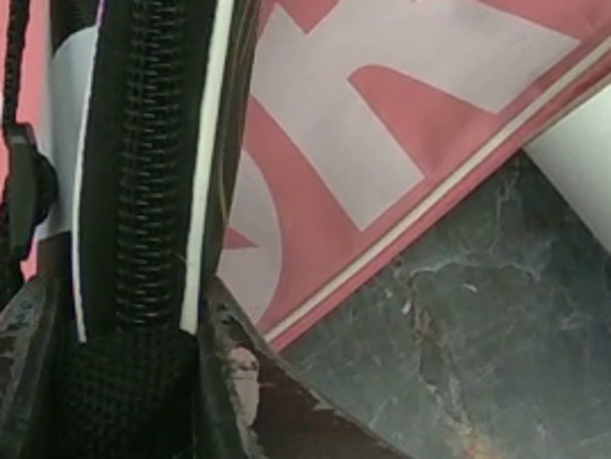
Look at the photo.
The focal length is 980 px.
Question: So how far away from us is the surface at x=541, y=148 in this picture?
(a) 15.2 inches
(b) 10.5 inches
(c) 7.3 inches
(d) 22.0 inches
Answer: (b) 10.5 inches

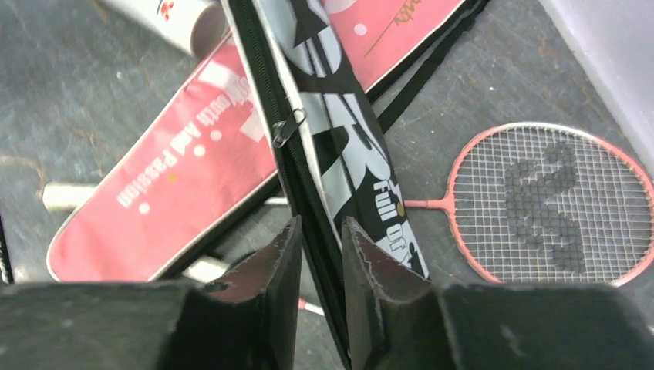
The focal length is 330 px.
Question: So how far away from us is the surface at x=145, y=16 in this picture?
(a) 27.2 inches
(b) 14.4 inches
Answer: (b) 14.4 inches

